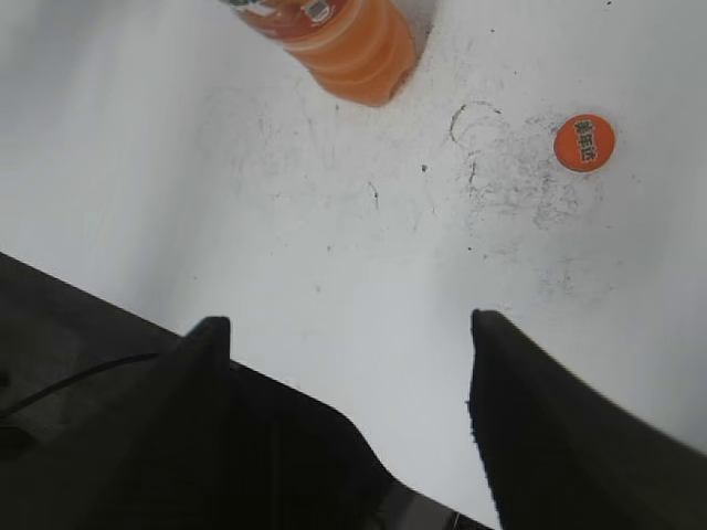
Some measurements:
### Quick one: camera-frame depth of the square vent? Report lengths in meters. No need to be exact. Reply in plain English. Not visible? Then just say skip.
skip

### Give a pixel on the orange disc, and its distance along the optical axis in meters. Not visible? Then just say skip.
column 584, row 142, 0.29 m

